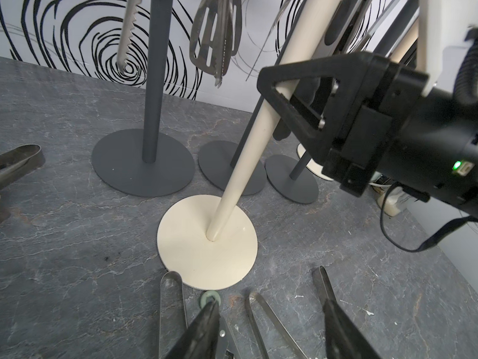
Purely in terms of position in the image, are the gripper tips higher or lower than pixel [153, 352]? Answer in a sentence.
The gripper tips are higher in the image.

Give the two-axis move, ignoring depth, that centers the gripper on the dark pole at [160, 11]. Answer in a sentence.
Aligning the claw with the dark pole at [160, 11] in the end effector's frame takes 10.6 cm to the left and 14.0 cm up.

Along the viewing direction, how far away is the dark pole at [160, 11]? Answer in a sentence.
The distance between the lens and the dark pole at [160, 11] is 20.3 cm.

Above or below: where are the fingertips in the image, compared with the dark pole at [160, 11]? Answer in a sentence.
In the image, the fingertips are below the dark pole at [160, 11].

